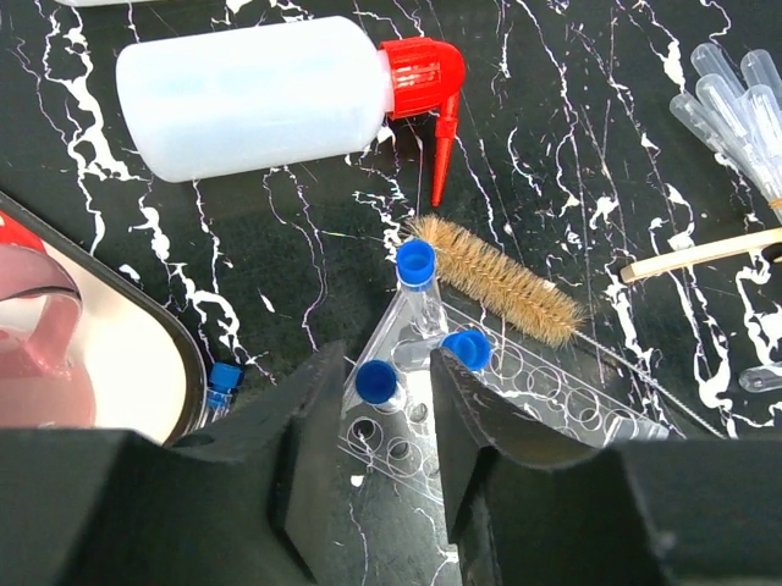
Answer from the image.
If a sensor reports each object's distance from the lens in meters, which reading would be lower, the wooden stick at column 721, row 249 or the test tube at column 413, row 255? The test tube
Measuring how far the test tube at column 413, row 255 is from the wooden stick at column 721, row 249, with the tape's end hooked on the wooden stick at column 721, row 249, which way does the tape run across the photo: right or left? Left
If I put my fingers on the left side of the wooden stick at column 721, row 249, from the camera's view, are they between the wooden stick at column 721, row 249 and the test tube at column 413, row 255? Yes
